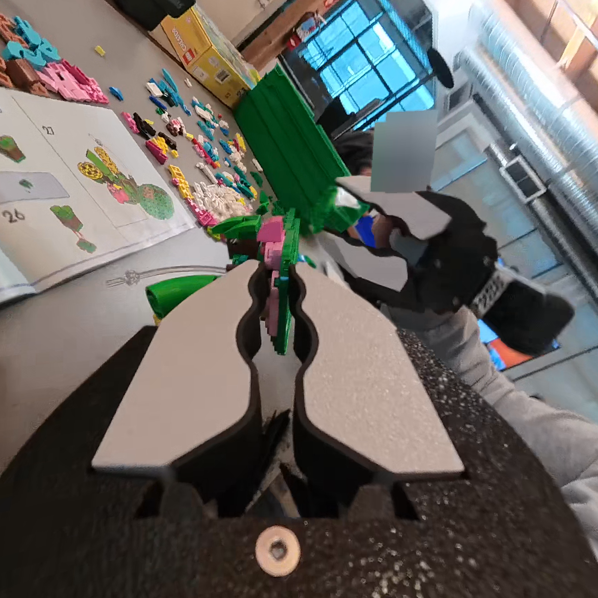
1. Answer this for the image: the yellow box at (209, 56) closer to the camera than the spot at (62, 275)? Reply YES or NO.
NO
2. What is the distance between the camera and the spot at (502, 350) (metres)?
5.065 metres
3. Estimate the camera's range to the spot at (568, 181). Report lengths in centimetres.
477.4 centimetres
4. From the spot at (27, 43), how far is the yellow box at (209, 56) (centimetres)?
42.3 centimetres
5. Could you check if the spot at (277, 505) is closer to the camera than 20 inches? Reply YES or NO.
YES
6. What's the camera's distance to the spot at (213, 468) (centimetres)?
6.8 centimetres
